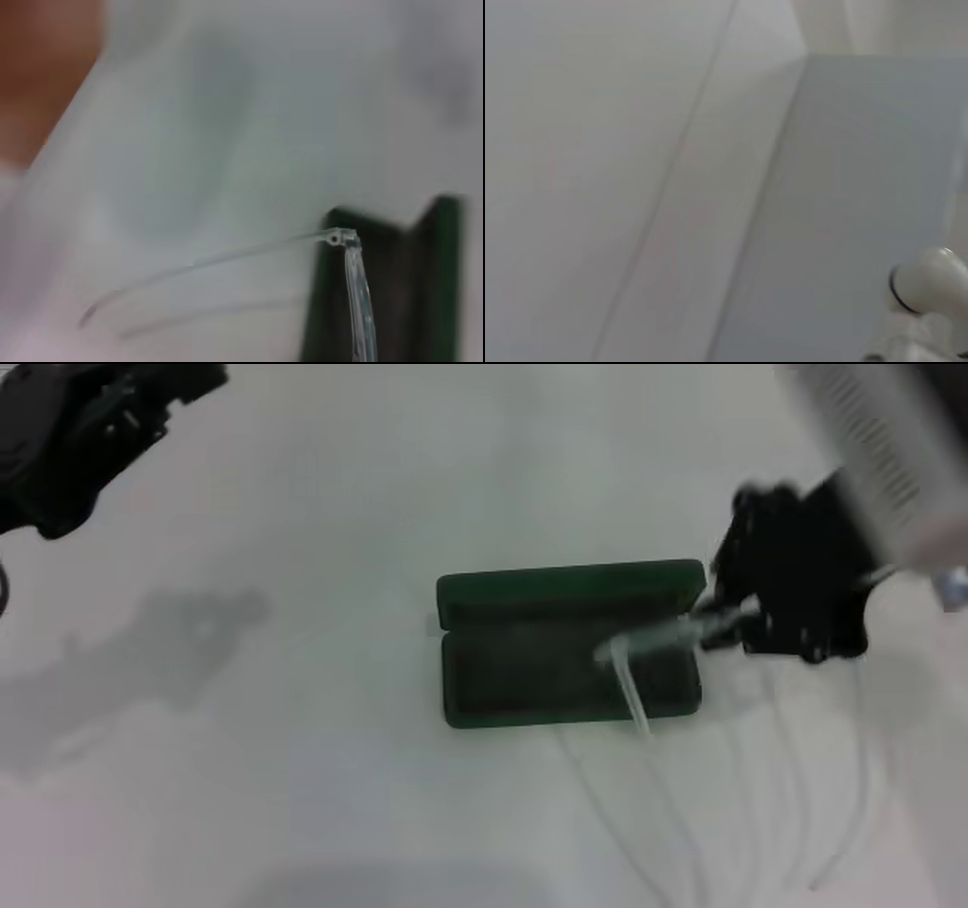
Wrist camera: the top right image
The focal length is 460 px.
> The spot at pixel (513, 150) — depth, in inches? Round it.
It's roughly 18 in from the lens.
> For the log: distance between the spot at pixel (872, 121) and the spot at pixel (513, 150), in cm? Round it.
I'd say 80 cm.
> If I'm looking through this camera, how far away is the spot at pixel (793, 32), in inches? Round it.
Roughly 42 in from the viewpoint.
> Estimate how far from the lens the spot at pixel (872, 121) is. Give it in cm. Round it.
I'd estimate 104 cm.
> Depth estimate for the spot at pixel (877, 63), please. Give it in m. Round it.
1.08 m from the camera.
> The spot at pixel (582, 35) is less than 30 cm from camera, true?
no
